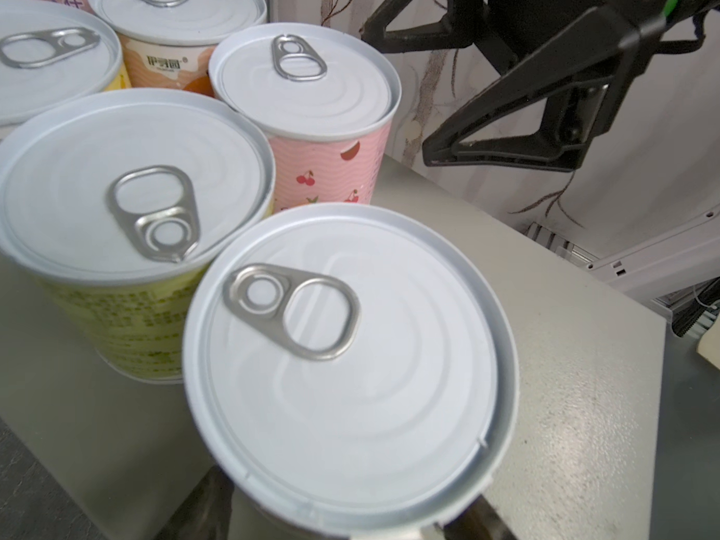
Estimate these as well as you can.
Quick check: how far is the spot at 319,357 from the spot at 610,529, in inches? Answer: 4.9
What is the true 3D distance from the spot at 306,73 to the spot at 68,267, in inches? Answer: 4.3
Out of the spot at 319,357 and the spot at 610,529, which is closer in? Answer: spot at 319,357
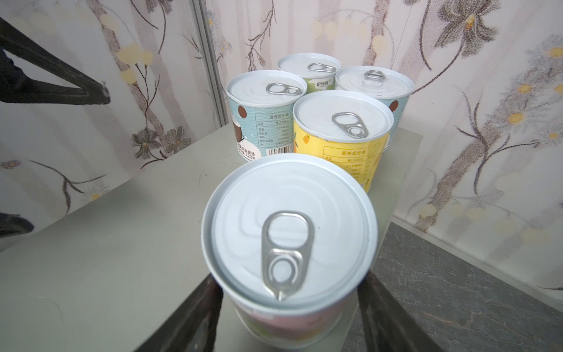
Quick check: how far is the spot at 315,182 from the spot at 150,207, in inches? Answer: 5.8
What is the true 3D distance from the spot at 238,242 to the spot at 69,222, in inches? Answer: 6.6
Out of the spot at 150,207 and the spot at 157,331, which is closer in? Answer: spot at 157,331
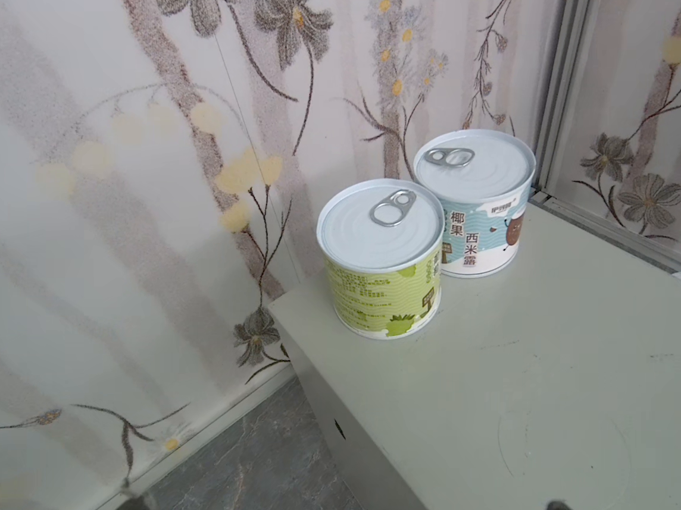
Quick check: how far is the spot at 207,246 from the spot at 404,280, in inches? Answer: 14.1
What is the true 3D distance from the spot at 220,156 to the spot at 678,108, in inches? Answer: 28.3
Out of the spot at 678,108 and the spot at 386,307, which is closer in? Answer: spot at 386,307
